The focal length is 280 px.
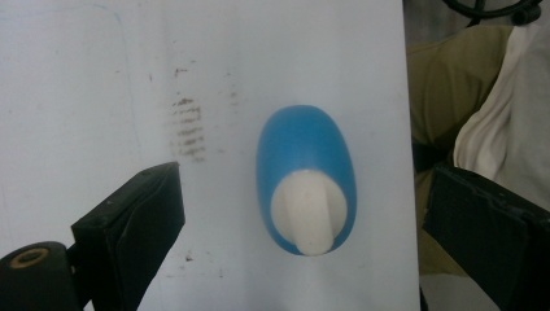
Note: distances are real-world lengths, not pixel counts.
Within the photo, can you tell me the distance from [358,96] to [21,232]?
429mm

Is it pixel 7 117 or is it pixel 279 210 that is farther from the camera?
pixel 7 117

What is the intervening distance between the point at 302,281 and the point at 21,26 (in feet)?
1.412

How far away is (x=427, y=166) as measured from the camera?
50.1 centimetres

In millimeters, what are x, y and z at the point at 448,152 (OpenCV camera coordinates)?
(285, -6, 461)

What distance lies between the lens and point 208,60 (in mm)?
306

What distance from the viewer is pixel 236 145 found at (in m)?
0.311

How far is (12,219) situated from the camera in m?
0.340

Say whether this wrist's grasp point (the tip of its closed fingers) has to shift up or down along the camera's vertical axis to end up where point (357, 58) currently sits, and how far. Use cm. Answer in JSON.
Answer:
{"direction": "up", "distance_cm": 10.9}

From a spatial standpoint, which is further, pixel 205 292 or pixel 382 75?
pixel 205 292

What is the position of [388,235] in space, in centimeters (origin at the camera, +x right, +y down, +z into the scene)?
(12.4, 8.7, 30.7)

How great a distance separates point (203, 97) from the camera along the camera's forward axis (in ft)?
1.016

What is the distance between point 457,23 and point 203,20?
907 millimetres

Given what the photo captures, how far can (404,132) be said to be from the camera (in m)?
0.298

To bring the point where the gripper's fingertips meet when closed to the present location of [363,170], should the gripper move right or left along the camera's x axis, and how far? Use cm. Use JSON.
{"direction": "right", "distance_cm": 8.6}

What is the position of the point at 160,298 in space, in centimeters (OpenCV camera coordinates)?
(-13.7, 17.0, 33.3)

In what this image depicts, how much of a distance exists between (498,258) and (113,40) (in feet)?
1.219

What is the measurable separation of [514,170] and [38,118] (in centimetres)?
58.3

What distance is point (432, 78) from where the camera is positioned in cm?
40.4

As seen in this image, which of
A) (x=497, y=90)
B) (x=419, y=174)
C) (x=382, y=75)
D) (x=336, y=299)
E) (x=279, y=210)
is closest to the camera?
(x=279, y=210)

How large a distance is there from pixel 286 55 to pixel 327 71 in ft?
0.157

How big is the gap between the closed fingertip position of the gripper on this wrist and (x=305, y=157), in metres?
0.027

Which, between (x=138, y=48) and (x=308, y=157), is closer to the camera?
(x=308, y=157)

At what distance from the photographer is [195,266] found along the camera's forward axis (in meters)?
0.326

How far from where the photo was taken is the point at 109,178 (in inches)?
12.81

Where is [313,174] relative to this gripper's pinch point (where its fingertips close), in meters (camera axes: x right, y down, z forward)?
(0.008, 0.001, 0.015)

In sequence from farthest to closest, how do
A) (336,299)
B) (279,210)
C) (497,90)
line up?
1. (497,90)
2. (336,299)
3. (279,210)
